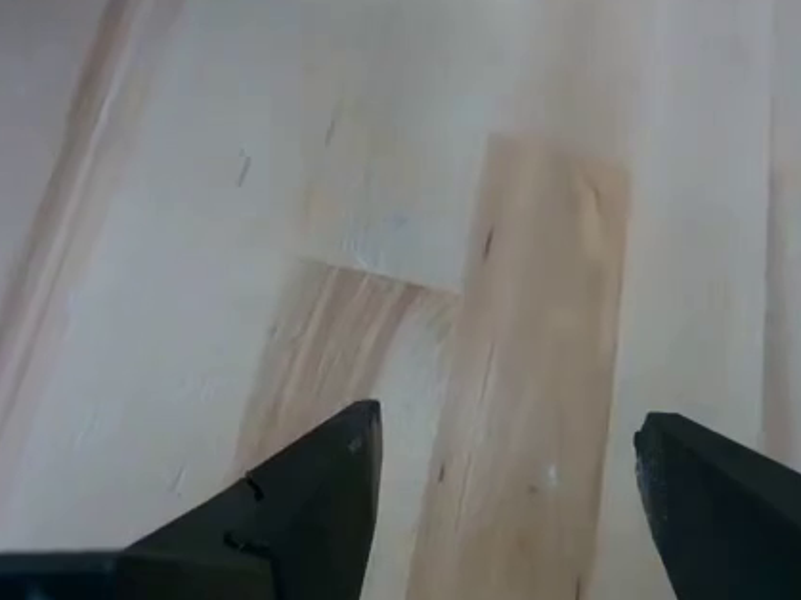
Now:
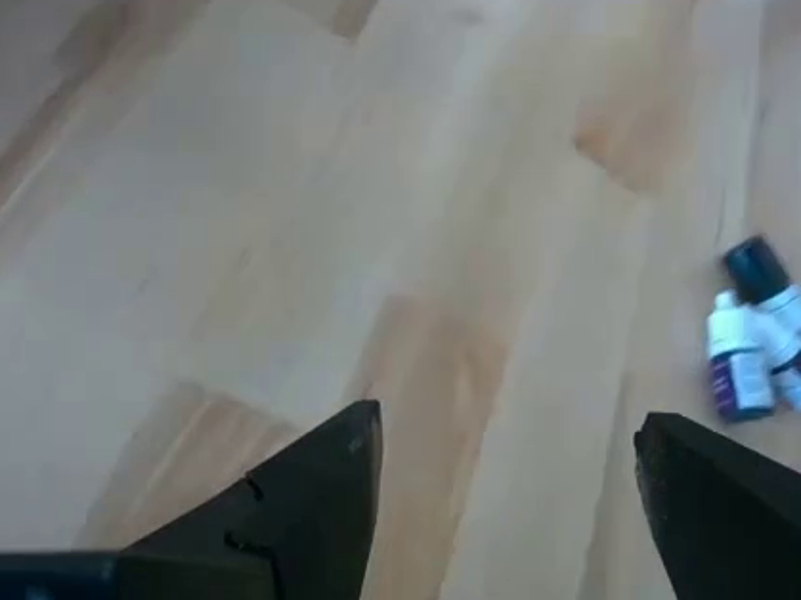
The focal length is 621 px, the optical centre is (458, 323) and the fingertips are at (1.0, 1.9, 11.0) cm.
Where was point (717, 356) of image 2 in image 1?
out of view
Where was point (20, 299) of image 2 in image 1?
[136, 211]
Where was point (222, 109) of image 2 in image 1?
out of view
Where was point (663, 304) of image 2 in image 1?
out of view
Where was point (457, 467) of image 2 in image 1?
[600, 302]
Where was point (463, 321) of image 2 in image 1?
[574, 149]
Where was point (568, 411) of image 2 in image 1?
[712, 225]
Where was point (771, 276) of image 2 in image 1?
out of view
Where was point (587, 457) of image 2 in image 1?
[743, 268]
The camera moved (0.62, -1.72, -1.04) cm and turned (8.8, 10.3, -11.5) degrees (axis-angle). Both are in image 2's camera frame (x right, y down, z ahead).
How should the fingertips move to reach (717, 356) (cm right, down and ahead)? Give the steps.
Same point in image 1: out of view, so can't triangulate
Estimated depth ≈ 22.7 cm
Right of the camera = (x - centre x) × depth / focal length = (717 - 458) × 22.7 / 621 = 9.5 cm
Down from the camera = (y - centre y) × depth / focal length = (356 - 323) × 22.7 / 621 = 1.2 cm
From the fingertips = (right, down, depth) - fingertips = (9.5, 1.2, 22.7) - (1.0, 1.9, 11.0) = (8.5, -0.7, 11.7) cm
Would the fingertips close on that exact spot? no
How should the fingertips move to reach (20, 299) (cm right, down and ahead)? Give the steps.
Same point in image 1: (136, 211)
Lens distortion: small
Without the rotation = (136, 211) rotated by (-8.8, -10.3, 11.5) degrees = (13, 221)
Disparity in y = 221 - 299 = -78 px
Pixels from centre = 221 - 323 = -102 px
Depth = (focal length × move down - pixels from centre × move ahead) / disparity = (621 × (-1.72) - (-102) × (-1.04)) / (-78) = (-1068.12 - 106.08) / (-78) = -1174.2 / (-78) = 15.1 cm
Right of the camera ≈ -10.8 cm
Down from the camera ≈ -0.6 cm
From the fingertips = (right, down, depth) - fingertips = (-10.8, -0.6, 15.1) - (1.0, 1.9, 11.0) = (-11.8, -2.5, 4.1) cm
Would the fingertips close on that exact spot? no
